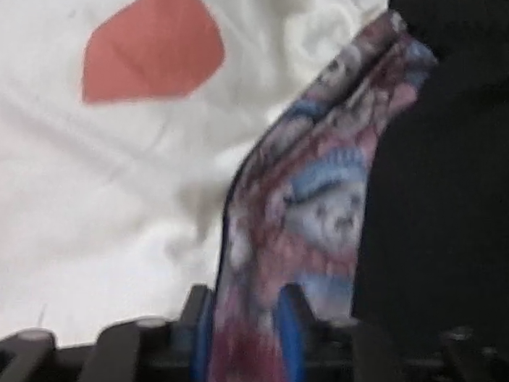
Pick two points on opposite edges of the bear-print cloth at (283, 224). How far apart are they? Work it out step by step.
True size ≈ 5.6 cm
Edges: (225, 208), (357, 245)
Size in pixels = √((357 − 225)² + (245 − 208)²) = 137 px
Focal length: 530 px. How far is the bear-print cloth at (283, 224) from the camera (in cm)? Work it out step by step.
Depth = focal length × true size / size in pixels = 530 × 5.6 / 137 = 21.7 cm
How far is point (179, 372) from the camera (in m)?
0.089
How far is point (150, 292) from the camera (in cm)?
20.3
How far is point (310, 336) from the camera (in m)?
0.101
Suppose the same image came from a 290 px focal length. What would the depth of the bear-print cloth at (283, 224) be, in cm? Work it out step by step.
Depth = focal length × true size / size in pixels = 290 × 5.6 / 137 = 11.9 cm
